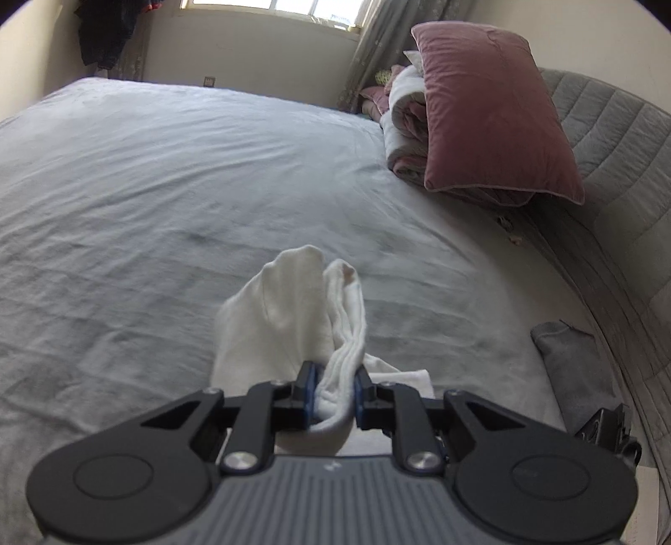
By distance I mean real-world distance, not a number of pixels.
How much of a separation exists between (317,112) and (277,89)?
114.5 centimetres

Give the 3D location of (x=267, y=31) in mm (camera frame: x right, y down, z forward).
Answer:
(-455, -1857, 1581)

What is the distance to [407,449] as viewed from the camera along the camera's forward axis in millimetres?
65

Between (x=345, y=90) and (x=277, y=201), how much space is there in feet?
5.879

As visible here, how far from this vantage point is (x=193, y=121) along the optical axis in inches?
28.33

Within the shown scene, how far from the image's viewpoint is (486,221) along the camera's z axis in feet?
2.498

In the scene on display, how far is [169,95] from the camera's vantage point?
0.899 meters

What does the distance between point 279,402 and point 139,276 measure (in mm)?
313

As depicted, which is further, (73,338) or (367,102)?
(367,102)

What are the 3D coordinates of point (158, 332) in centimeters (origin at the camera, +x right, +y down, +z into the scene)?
(-17.8, 3.7, 28.5)

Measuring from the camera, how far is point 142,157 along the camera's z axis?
1.690 feet

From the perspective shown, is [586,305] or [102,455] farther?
[586,305]

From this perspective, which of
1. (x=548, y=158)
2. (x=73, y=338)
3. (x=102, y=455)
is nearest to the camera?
(x=102, y=455)

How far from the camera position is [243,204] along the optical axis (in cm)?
49.0

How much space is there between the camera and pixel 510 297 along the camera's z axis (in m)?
0.525

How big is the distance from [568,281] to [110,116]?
137.6 centimetres

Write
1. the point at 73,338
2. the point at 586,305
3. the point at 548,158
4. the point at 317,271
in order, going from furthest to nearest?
the point at 586,305
the point at 548,158
the point at 73,338
the point at 317,271

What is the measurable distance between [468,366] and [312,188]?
0.433 metres

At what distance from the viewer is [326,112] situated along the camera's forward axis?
1.157 meters

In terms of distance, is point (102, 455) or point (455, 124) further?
point (455, 124)

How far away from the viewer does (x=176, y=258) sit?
0.360 meters

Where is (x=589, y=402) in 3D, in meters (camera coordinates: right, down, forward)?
(0.385, 0.160, 0.332)

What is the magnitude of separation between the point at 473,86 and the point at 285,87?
1.800m
